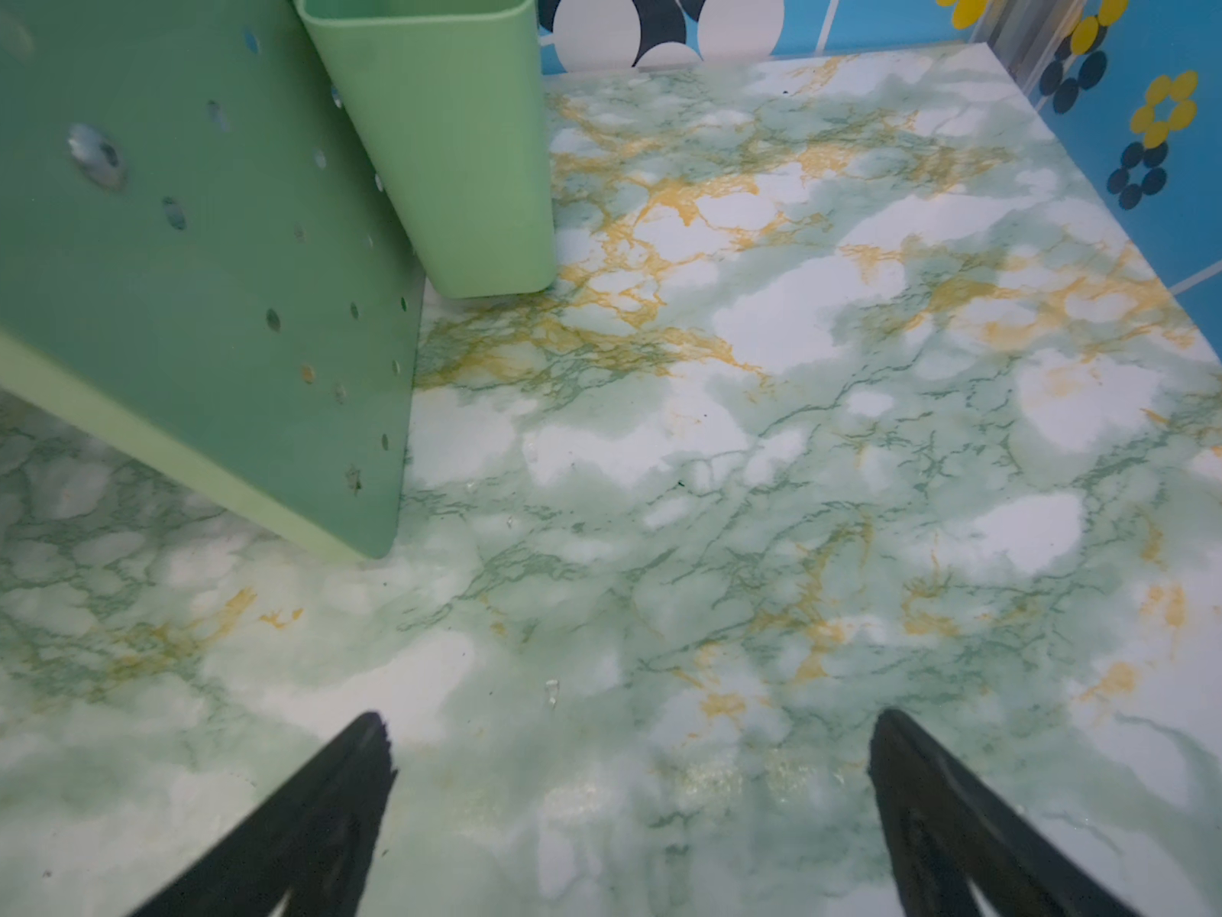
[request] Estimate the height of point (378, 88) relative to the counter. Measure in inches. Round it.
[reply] It's 4 in up.
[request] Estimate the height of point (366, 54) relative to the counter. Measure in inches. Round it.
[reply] Its height is 4 in.
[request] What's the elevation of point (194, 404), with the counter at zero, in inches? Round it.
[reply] Its height is 4 in.
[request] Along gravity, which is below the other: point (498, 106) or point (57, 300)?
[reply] It's point (498, 106).
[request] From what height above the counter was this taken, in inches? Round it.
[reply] It's 7 in up.
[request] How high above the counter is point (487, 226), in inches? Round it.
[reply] Its height is 2 in.
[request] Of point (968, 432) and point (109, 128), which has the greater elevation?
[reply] It's point (109, 128).
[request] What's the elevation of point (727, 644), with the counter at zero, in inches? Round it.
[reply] Its height is 0 in.
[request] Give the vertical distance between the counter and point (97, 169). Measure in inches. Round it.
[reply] It's 5 in up.
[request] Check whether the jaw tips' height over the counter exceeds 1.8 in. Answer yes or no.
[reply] Yes.
